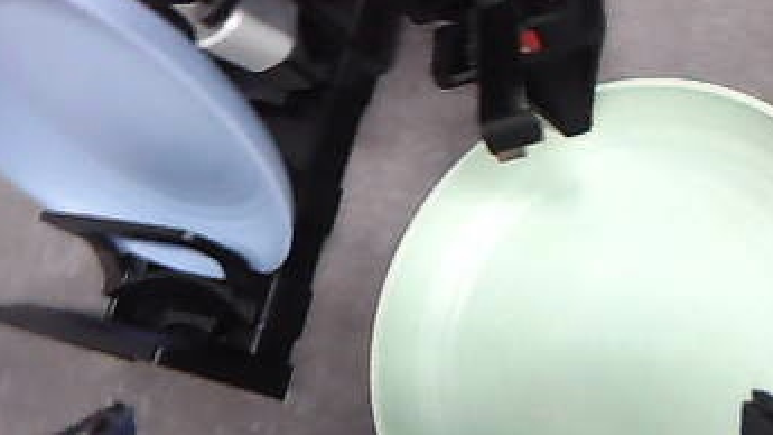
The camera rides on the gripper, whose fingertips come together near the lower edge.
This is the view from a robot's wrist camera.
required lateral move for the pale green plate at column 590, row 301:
Right
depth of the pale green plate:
39 cm
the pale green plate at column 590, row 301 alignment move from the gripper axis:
Right 6 cm, down 9 cm
